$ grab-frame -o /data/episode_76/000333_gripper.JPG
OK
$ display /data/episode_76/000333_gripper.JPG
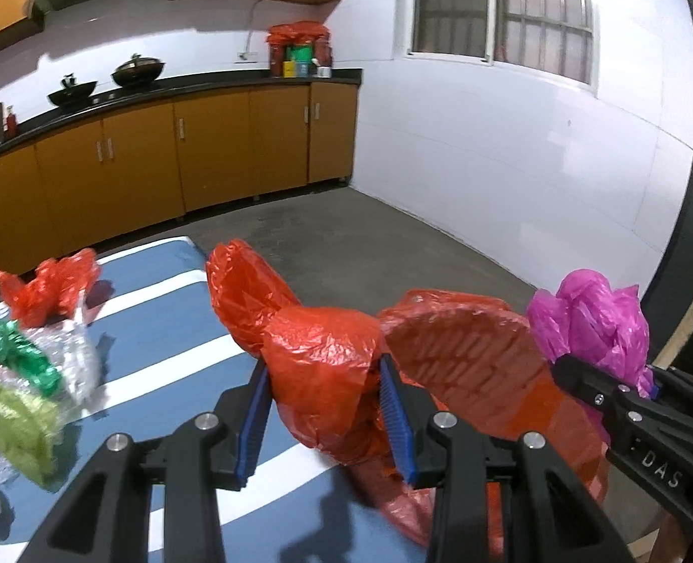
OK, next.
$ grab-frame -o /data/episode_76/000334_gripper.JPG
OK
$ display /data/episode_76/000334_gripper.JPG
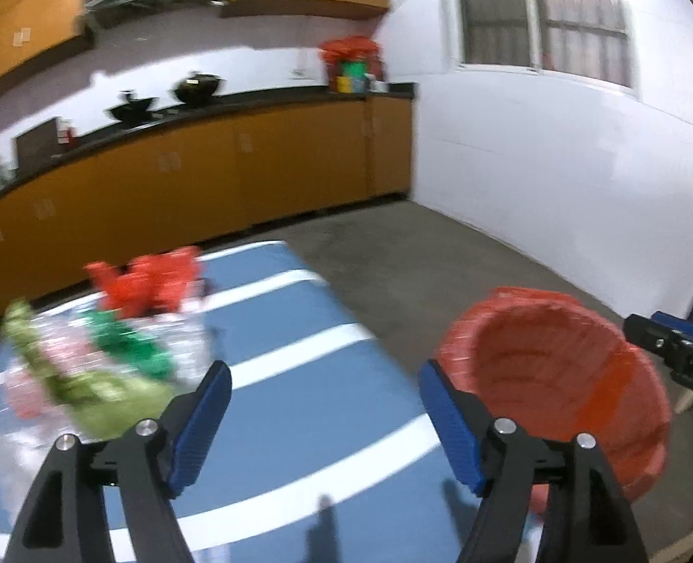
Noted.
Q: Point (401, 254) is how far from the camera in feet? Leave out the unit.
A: 4.9
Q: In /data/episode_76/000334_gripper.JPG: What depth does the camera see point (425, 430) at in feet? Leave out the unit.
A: 0.7
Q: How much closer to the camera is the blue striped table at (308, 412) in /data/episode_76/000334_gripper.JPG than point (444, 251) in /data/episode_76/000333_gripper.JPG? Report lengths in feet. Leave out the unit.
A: 4.2
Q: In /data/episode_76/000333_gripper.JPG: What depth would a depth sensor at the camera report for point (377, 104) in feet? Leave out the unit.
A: 5.6
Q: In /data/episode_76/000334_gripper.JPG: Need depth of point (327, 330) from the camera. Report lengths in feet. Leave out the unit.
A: 1.0
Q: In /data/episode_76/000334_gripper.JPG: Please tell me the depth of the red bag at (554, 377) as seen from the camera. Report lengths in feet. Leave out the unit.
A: 1.2
